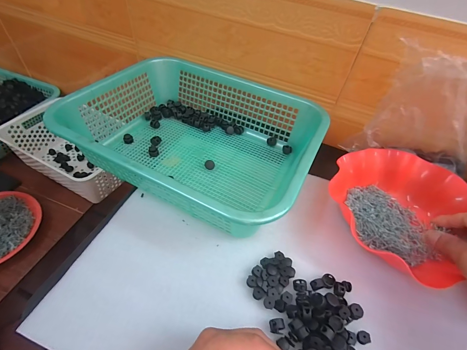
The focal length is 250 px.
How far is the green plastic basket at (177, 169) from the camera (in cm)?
43.5
